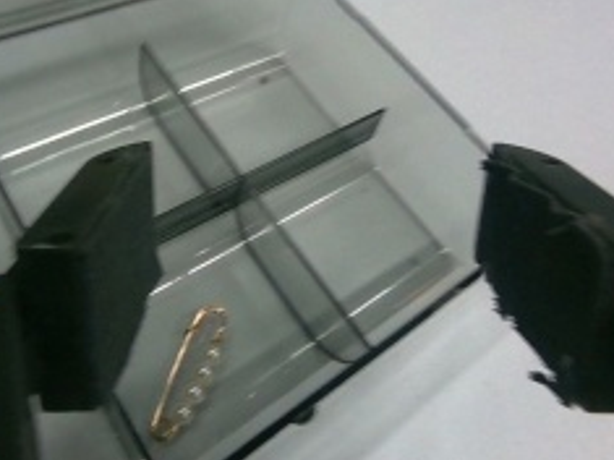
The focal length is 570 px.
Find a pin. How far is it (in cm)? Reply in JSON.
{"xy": [189, 369], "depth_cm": 15.7}
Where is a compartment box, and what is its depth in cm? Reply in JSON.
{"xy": [340, 176], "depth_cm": 20.6}
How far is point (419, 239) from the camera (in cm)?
19.9
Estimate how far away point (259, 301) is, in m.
0.173
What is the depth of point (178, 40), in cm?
20.4
